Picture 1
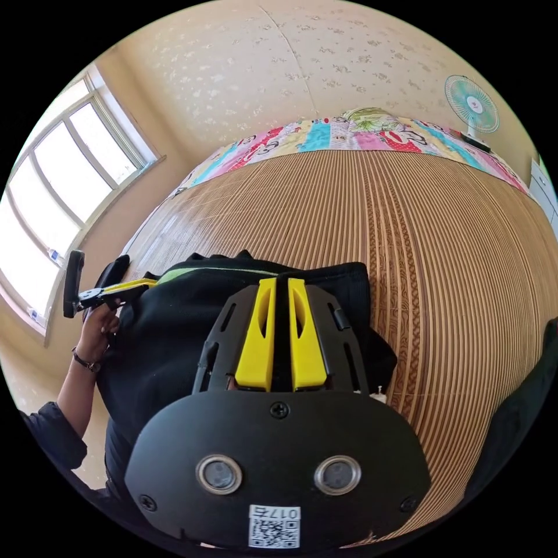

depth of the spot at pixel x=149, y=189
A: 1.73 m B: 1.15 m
B
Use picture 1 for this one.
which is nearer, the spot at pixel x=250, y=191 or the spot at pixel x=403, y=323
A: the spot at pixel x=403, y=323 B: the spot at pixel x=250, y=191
A
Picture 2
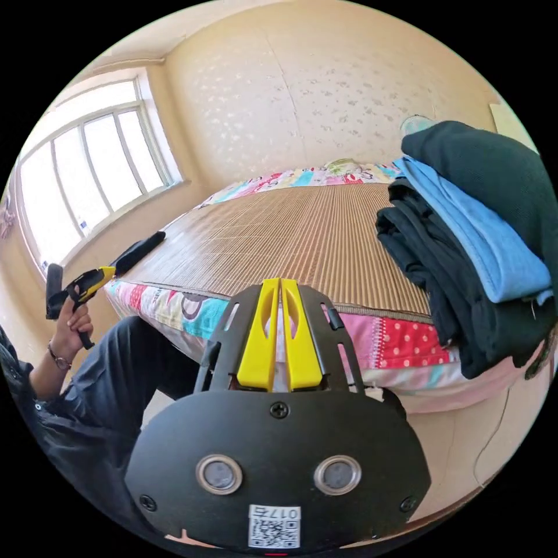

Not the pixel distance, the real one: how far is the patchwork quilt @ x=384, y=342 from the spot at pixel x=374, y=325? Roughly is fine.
0.03 m
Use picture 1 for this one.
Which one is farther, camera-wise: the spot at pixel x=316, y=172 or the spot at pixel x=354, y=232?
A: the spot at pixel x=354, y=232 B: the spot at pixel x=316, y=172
B
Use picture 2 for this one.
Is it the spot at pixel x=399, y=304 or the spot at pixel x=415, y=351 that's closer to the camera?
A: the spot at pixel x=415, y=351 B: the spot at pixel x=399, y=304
A
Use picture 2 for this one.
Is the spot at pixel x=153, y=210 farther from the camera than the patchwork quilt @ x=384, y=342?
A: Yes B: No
A
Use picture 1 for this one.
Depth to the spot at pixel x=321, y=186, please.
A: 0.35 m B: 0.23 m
A
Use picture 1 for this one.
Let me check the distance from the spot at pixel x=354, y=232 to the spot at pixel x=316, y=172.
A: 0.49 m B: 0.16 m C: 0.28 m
C
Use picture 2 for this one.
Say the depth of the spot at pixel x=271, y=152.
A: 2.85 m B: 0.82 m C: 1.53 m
C
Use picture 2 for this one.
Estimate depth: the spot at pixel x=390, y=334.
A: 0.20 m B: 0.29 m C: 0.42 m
A
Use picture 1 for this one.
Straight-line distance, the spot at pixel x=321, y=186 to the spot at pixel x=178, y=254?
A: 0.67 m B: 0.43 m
B
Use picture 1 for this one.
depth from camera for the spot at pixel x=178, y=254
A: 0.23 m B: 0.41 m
B
